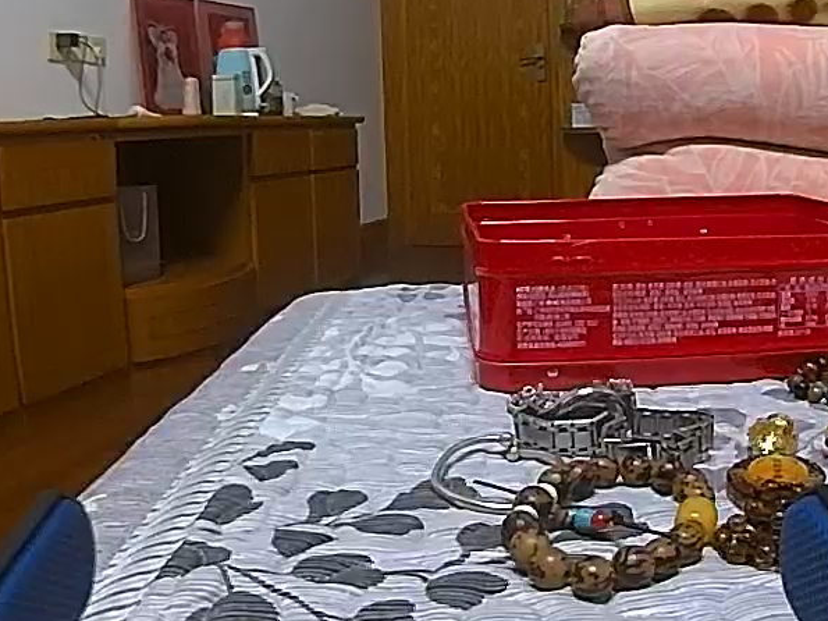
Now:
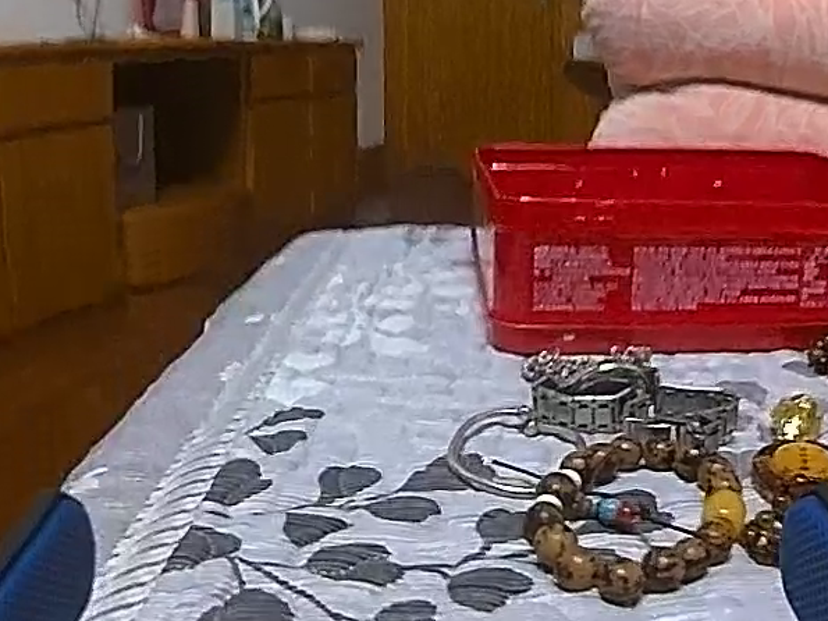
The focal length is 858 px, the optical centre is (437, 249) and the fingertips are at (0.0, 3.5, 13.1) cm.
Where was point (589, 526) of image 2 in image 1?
[566, 535]
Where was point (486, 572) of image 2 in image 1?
[464, 575]
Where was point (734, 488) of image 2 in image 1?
[706, 496]
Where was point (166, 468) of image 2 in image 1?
[162, 493]
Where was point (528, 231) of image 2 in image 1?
[509, 274]
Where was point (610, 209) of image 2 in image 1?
[588, 248]
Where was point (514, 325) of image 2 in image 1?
[498, 363]
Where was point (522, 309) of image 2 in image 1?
[506, 348]
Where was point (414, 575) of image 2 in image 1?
[394, 579]
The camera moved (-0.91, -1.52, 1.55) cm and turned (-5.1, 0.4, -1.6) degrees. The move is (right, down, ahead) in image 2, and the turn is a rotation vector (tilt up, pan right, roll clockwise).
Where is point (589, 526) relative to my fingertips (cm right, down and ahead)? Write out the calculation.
Match in image 1: (566, 535)
Lens distortion: small
With the camera's turn undone = (566, 535) rotated by (5.1, -0.4, 1.6) degrees = (550, 455)
Parallax in y = 455 - 526 = -71 px
Pixels from centre = 455 - 249 = 206 px
Depth = (focal length * move down - pixels from centre * move ahead) / parallax = (858 * (-1.52) - 206 * 1.55) / (-71) = (-1304.16 - 319.3) / (-71) = -1623.46 / (-71) = 22.9 cm
Right of the camera ≈ 4.2 cm
Down from the camera ≈ 7.7 cm
Offset = (right, down, depth) - fingertips = (4.2, 7.7, 22.9) - (0.0, 3.5, 13.1) = (4.2, 4.2, 9.8) cm
Is that point where the fingertips would close? no
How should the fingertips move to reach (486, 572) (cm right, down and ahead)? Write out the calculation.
Match in image 1: (464, 575)
Lens distortion: noticeable, but triangulation still works here
With the camera's turn undone = (464, 575) rotated by (5.1, -0.4, 1.6) degrees = (450, 491)
Parallax in y = 491 - 572 = -81 px
Pixels from centre = 491 - 249 = 242 px
Depth = (focal length * move down - pixels from centre * move ahead) / parallax = (858 * (-1.52) - 242 * 1.55) / (-81) = (-1304.16 - 375.1) / (-81) = -1679.26 / (-81) = 20.7 cm
Right of the camera ≈ 1.2 cm
Down from the camera ≈ 8.2 cm
Offset = (right, down, depth) - fingertips = (1.2, 8.2, 20.7) - (0.0, 3.5, 13.1) = (1.2, 4.7, 7.6) cm
Is that point where the fingertips would close? no
